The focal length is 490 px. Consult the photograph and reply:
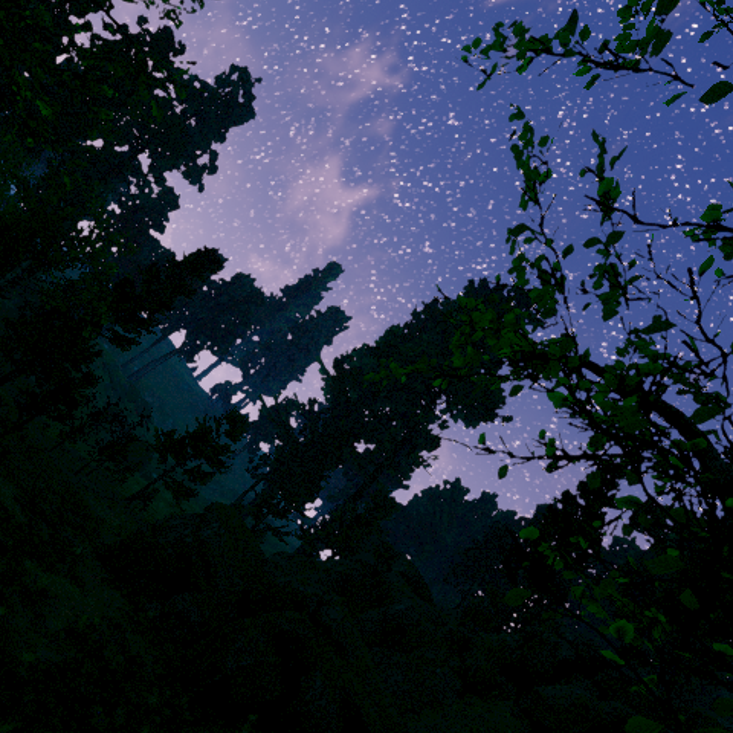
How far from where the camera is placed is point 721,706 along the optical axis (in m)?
1.78

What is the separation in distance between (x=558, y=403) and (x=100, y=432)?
76.4m

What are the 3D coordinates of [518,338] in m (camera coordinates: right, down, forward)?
(0.97, -0.16, 3.33)

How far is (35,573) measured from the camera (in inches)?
454

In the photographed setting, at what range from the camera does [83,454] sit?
5068 cm

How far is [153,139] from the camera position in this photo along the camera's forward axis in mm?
74938

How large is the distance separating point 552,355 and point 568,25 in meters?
2.17

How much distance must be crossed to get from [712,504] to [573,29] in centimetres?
309

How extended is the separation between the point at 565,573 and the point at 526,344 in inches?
96.5

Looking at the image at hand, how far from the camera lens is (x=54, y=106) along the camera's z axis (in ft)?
59.3

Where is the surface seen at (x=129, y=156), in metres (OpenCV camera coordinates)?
(-36.68, -31.89, 74.59)

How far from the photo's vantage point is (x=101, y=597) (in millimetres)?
14111

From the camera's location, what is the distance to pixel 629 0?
3.42 meters

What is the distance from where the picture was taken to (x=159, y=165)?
248 feet

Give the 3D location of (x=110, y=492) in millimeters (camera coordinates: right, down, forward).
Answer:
(-26678, 13265, 47578)

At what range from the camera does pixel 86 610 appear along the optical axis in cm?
1221
